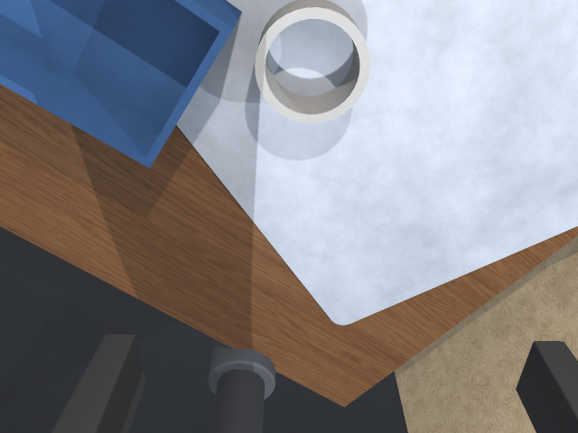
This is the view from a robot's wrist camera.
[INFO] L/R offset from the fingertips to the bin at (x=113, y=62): left 17.4 cm
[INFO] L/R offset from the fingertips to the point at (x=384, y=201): right 8.3 cm
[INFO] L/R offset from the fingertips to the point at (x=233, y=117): left 7.1 cm
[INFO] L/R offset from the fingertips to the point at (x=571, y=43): right 22.9 cm
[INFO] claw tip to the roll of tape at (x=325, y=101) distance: 32.8 cm
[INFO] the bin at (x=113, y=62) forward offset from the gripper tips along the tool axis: 34.2 cm
